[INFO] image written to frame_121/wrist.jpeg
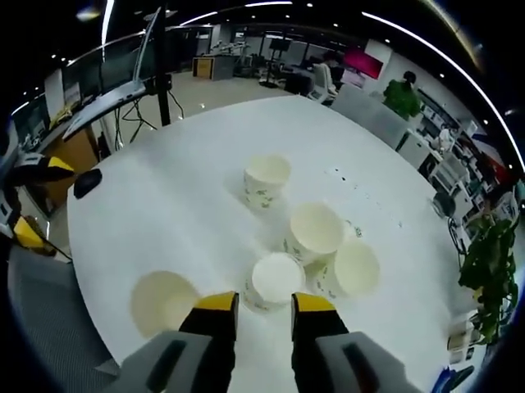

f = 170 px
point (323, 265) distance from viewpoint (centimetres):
21
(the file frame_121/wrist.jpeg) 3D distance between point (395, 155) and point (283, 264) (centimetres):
89
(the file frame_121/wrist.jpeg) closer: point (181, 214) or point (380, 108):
point (181, 214)
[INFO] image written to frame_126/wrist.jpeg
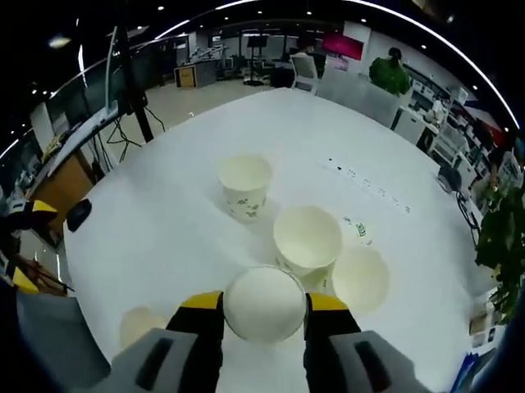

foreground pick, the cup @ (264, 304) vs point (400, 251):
cup @ (264, 304)
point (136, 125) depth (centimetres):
207
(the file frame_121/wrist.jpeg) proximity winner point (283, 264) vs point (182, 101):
point (283, 264)
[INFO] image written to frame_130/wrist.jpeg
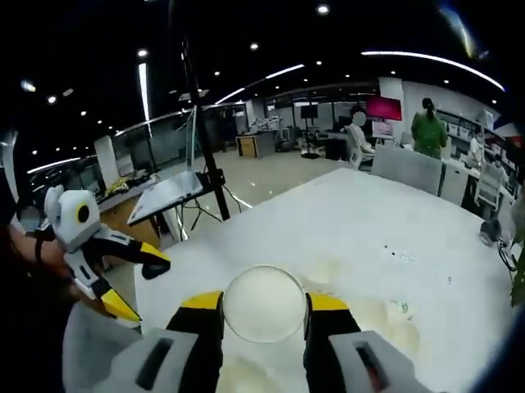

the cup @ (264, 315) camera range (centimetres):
9
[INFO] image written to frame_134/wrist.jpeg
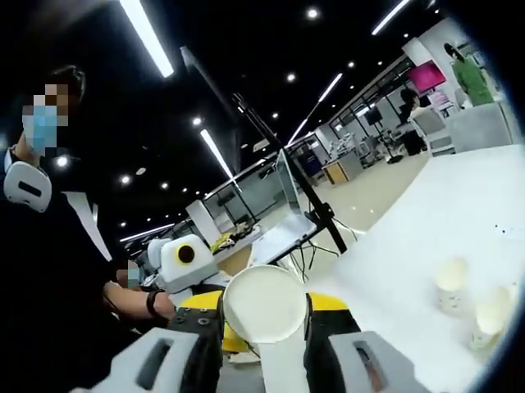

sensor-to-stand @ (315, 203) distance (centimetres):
63
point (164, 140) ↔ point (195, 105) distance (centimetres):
82
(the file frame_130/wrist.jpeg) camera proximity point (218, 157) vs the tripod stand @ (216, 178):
tripod stand @ (216, 178)
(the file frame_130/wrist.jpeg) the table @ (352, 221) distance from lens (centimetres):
51
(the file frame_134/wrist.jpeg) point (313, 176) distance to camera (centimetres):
511
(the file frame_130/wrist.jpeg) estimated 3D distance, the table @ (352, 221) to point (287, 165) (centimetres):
323
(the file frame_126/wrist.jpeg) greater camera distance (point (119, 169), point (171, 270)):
point (119, 169)
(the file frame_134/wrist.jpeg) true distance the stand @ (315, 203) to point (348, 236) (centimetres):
161
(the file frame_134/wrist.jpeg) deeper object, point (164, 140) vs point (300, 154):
point (300, 154)
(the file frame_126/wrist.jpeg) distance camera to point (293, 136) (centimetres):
45
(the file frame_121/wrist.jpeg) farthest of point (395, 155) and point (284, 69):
point (284, 69)
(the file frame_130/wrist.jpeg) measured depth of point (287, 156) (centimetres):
436
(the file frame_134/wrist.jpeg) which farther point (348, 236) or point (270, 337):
point (348, 236)
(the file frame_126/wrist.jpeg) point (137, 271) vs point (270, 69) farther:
point (270, 69)
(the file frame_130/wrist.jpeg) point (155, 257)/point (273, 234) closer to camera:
point (155, 257)
